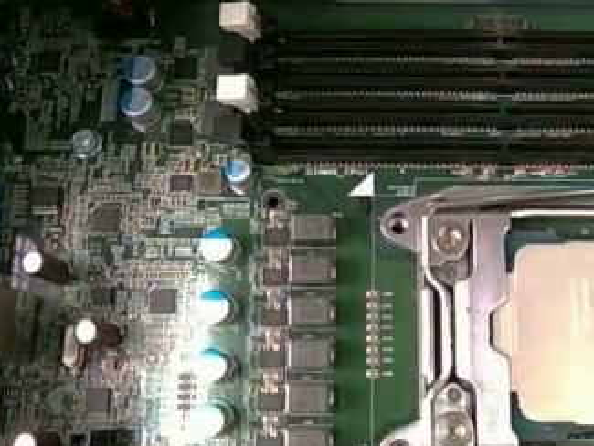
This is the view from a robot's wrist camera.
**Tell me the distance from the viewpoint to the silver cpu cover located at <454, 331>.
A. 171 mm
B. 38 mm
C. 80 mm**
A

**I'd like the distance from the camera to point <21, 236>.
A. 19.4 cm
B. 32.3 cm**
A

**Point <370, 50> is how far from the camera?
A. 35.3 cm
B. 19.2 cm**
B

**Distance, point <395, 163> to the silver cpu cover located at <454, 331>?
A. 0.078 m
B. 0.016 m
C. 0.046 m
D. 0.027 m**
C

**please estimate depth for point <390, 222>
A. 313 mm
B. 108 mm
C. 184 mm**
C

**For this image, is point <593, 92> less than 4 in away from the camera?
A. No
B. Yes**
A

